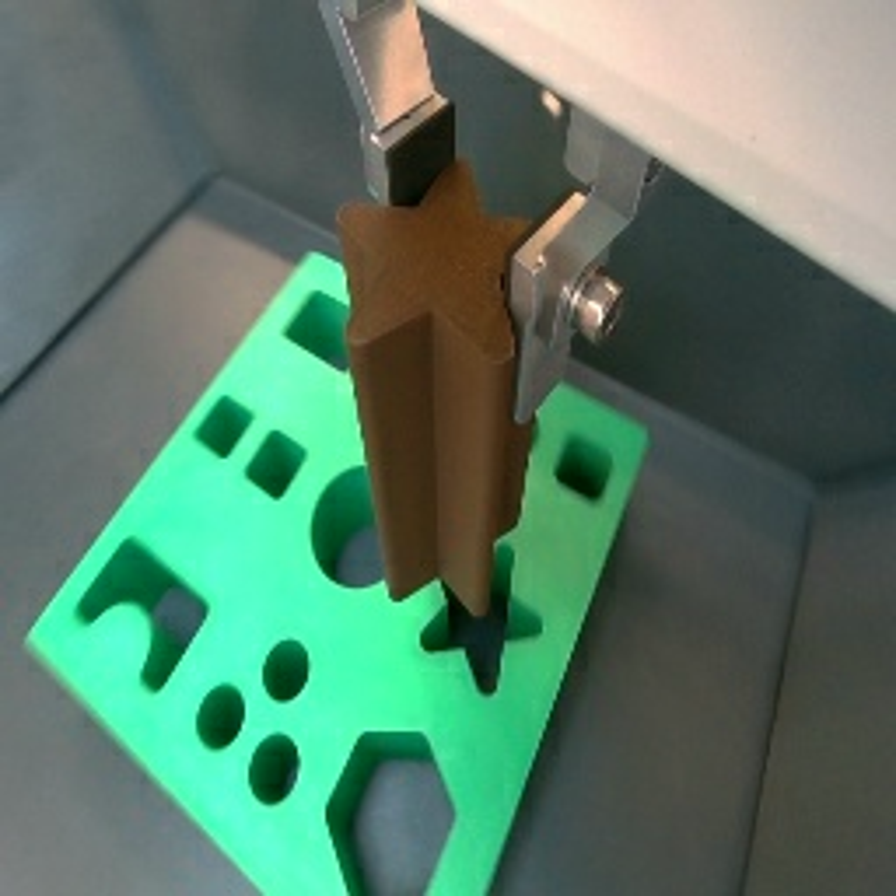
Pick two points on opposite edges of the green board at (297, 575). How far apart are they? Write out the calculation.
True span ≈ 22.6 cm
Opposite edges: (136, 489), (547, 709)
Span in pixels = sqrt((547 - 136)^2 + (709 - 489)^2) = 466 px
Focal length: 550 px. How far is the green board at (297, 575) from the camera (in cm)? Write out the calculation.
Distance from the camera = focal length * true span / span in pixels = 550 * 22.6 / 466 = 26.7 cm
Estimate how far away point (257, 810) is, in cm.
22.4
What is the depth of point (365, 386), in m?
0.12
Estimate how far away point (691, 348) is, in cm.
32.1
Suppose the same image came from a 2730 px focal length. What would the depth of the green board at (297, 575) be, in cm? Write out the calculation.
Distance from the camera = focal length * true span / span in pixels = 2730 * 22.6 / 466 = 132.4 cm
